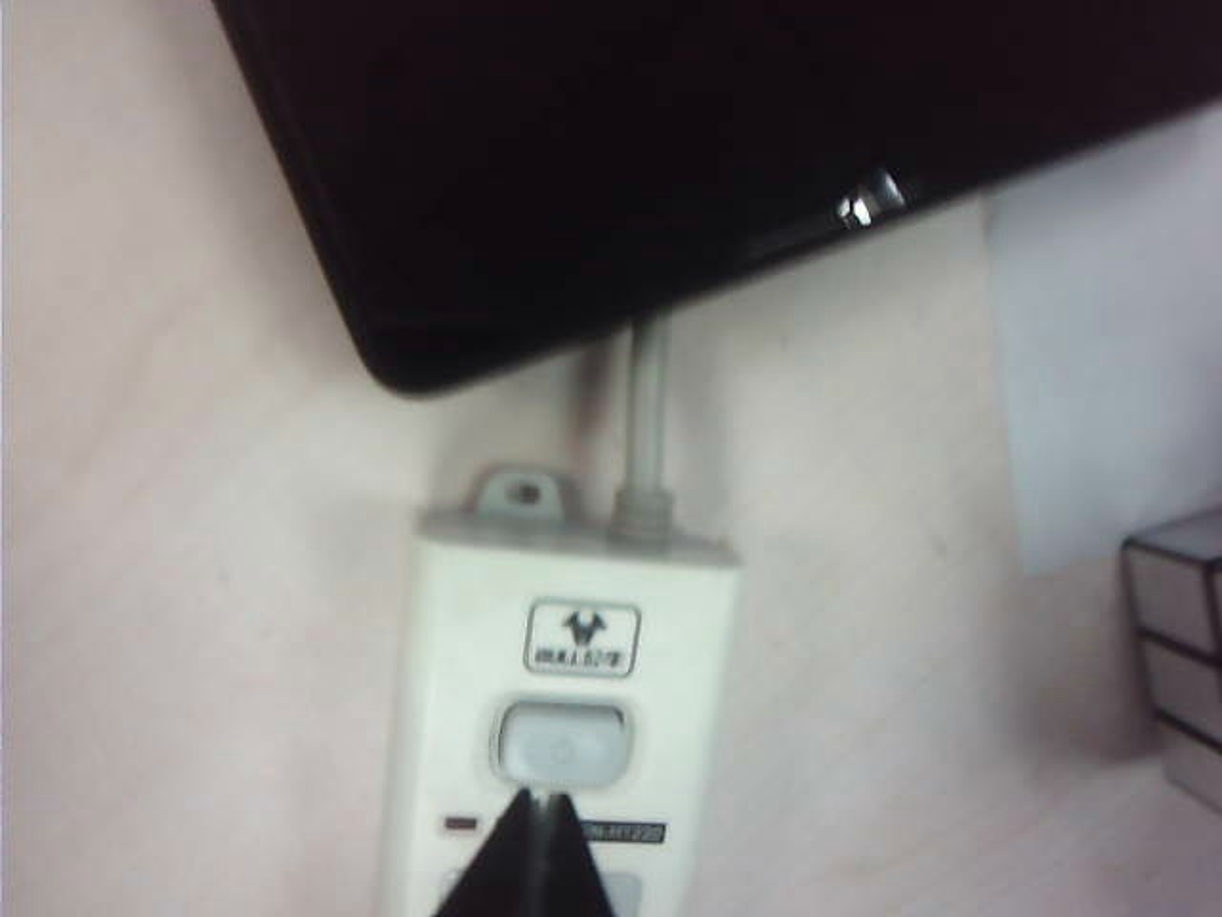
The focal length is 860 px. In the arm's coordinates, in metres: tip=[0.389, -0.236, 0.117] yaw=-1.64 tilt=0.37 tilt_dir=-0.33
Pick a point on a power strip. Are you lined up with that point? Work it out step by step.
Power strip: pixel (566, 644)
Going straight down, the gripper lands at: (541, 650)
Gap right in the picture ≈ 0.004 m
Gap up in the picture ≈ 0.000 m
Picture right, in the arm's axes = (cos(yaw), sin(yaw)) = (cos(-1.64), sin(-1.64)) = (-0.069, -0.998)
Picture up, in the arm's axes = (-sin(yaw), cos(yaw)) = (0.998, -0.069)
Move = gap right × picture right + gap up × picture up = 0.004 × (-0.069, -0.998) + 0.000 × (0.998, -0.069) = (0.000, -0.004) m
Target = tip + move = (0.389, -0.236) + (0.000, -0.004) = (0.389, -0.240) m
Distance to move = √(0.000² + (-0.004)²) = 0.004 m
Lined up (within 0.02 m)? 0.004 < 0.02, so yes
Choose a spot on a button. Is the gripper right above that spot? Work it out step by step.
Button: pixel (558, 746)
Going straight down, the gripper lands at: (541, 650)
Gap right in the picture ≈ 0.003 m
Gap up in the picture ≈ -0.018 m
Picture right, in the arm's axes = (cos(yaw), sin(yaw)) = (cos(-1.64), sin(-1.64)) = (-0.069, -0.998)
Picture up, in the arm's axes = (-sin(yaw), cos(yaw)) = (0.998, -0.069)
Move = gap right × picture right + gap up × picture up = 0.003 × (-0.069, -0.998) + (-0.018) × (0.998, -0.069) = (-0.018, -0.002) m
Target = tip + move = (0.389, -0.236) + (-0.018, -0.002) = (0.371, -0.238) m
Distance to move = √((-0.018)² + (-0.002)²) = 0.018 m
Lined up (within 0.02 m)? 0.018 < 0.02, so yes
